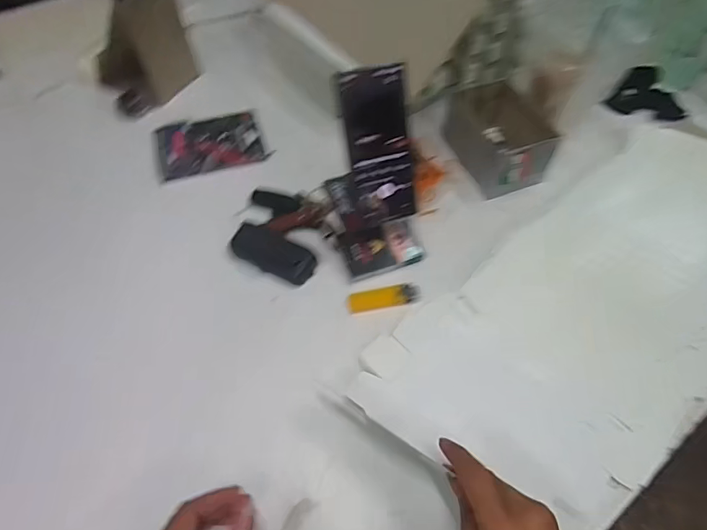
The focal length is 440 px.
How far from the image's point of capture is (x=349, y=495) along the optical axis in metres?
0.410

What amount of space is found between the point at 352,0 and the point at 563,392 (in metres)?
0.720

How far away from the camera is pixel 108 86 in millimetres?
752

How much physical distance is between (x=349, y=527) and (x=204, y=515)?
0.132 metres

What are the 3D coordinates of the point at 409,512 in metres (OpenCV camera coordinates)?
(0.052, 0.229, 0.403)

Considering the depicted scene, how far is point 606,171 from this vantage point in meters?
0.622

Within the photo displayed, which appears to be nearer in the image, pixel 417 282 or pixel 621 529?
pixel 417 282

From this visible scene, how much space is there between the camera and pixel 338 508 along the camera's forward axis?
1.327 feet

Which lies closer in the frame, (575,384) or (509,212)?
(575,384)

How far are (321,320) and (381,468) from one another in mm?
170

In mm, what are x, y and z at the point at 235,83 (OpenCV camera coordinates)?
(-197, -305, 764)

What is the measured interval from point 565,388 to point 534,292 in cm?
11.4

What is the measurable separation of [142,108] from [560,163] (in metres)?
0.634

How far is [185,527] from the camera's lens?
330 mm

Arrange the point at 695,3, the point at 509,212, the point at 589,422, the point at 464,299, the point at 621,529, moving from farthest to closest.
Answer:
1. the point at 621,529
2. the point at 695,3
3. the point at 509,212
4. the point at 464,299
5. the point at 589,422

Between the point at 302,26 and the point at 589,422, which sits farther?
the point at 302,26

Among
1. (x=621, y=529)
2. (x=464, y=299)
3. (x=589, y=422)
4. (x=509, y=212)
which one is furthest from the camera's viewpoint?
(x=621, y=529)

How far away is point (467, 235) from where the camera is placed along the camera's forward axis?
57.5 centimetres

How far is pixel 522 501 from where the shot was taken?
0.317 meters

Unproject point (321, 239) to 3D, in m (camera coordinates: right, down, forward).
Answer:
(-0.039, -0.031, 0.557)

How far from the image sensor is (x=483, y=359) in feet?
1.511

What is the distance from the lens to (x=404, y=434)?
428 mm

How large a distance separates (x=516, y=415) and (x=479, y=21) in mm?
563
